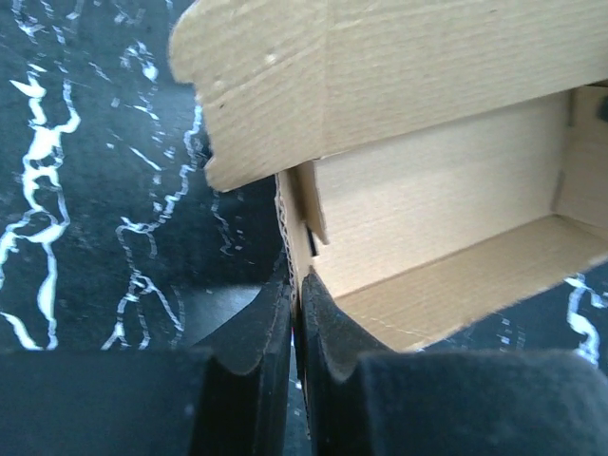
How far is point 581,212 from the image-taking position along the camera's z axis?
0.838 feet

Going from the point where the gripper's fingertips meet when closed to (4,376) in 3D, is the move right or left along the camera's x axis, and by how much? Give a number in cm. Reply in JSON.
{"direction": "left", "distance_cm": 2.1}

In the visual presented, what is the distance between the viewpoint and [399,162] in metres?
0.222

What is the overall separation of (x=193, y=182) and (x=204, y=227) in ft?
0.082

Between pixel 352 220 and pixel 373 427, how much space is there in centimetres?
19.1

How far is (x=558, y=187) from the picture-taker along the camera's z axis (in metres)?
0.264

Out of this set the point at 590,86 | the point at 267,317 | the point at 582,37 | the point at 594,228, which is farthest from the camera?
the point at 594,228

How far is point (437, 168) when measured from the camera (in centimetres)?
23.1

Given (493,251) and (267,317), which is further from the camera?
(493,251)

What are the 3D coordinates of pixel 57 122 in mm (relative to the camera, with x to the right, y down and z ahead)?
(-123, -53, 204)

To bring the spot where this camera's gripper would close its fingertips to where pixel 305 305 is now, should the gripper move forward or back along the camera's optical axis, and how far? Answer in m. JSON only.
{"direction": "back", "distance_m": 0.036}

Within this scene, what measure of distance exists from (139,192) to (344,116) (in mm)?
129

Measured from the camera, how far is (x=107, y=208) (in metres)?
0.214

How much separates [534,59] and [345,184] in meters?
0.098

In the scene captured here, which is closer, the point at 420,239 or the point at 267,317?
the point at 267,317

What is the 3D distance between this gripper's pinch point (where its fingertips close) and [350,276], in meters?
0.090

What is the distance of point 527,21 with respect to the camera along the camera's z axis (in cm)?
14.5

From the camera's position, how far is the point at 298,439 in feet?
0.837

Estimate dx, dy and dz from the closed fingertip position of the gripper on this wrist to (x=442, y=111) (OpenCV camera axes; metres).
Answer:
(0.055, -0.063, 0.005)

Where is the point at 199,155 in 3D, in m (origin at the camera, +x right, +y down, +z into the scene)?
(-0.056, -0.039, 0.222)

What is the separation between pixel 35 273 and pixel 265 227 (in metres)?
0.122

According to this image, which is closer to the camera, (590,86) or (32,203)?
(32,203)

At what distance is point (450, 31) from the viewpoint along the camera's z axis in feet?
0.445

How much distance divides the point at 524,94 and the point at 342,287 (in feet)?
0.427

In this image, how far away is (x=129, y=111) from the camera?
8.30 inches

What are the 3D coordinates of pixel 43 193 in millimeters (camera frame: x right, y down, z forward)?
(-132, -18, 206)

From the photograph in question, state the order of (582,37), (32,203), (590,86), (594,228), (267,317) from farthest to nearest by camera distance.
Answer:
(594,228), (590,86), (32,203), (582,37), (267,317)
